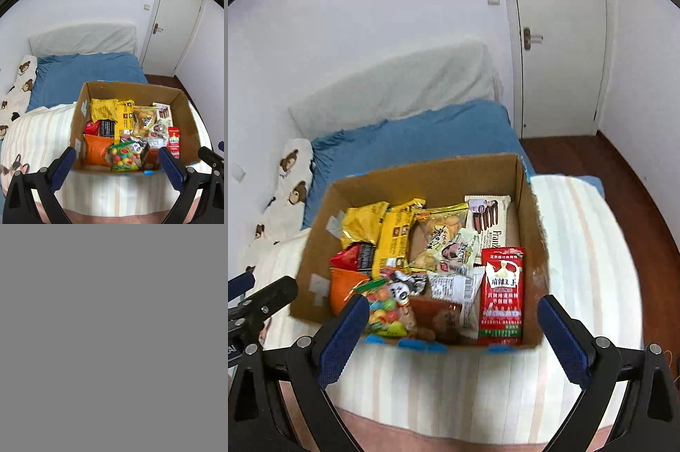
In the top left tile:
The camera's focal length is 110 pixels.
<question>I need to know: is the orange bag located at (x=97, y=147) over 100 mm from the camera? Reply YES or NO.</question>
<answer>YES.</answer>
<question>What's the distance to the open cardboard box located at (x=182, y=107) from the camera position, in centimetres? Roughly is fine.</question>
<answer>29</answer>
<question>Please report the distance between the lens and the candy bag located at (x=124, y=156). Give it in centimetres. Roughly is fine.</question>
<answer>25</answer>
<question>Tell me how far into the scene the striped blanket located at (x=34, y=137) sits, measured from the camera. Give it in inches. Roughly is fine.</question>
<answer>12</answer>
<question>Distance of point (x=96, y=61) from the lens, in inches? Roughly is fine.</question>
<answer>54</answer>
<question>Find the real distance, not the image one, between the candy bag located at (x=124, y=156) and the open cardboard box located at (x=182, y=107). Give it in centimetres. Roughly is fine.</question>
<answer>24</answer>
